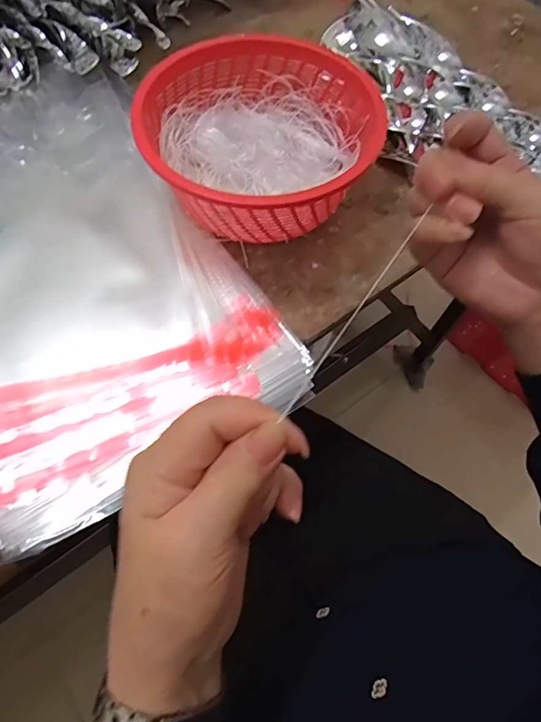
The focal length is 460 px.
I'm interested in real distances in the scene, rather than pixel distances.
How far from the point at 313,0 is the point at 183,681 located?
2.149ft

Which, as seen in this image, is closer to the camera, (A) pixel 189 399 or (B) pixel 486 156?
(B) pixel 486 156

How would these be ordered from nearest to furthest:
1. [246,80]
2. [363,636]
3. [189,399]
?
1. [189,399]
2. [363,636]
3. [246,80]

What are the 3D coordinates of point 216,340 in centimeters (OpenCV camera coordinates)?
(-3.8, -1.4, 32.2)

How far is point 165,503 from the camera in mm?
183

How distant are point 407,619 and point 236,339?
0.843ft

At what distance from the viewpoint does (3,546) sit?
269mm

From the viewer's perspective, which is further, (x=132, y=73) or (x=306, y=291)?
(x=132, y=73)

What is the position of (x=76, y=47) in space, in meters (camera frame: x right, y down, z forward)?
(-0.186, -0.302, 0.444)

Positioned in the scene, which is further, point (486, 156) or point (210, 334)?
point (210, 334)

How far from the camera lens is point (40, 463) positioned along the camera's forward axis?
0.29 m

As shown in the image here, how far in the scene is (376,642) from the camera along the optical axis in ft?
1.17

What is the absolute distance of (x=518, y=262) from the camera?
0.818 feet

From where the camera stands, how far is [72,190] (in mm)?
383

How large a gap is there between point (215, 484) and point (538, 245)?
0.20 m

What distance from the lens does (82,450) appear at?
0.29 m

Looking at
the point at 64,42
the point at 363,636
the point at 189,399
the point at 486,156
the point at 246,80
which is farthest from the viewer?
the point at 64,42

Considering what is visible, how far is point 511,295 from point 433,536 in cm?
22.1

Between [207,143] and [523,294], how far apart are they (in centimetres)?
26.5

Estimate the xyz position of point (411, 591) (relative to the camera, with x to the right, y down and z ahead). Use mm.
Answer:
(113, 184, 369)

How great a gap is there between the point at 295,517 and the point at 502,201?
0.19 m

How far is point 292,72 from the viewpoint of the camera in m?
0.39

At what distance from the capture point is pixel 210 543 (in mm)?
177
